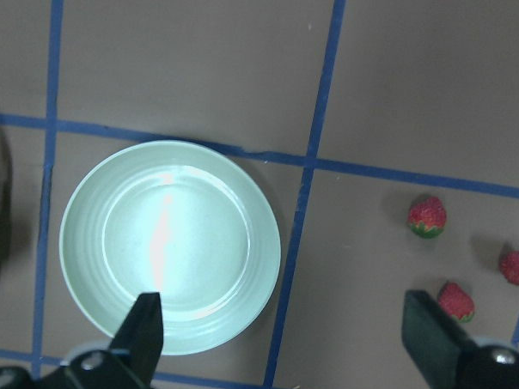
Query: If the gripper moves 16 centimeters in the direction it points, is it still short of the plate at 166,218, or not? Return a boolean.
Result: true
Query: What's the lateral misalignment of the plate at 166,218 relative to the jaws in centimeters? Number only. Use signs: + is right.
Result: -9.7
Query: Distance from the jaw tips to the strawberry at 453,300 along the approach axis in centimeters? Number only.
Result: 20.5
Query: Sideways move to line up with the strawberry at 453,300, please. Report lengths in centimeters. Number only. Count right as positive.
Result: 17.1
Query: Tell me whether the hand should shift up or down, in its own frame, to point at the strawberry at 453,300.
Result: down
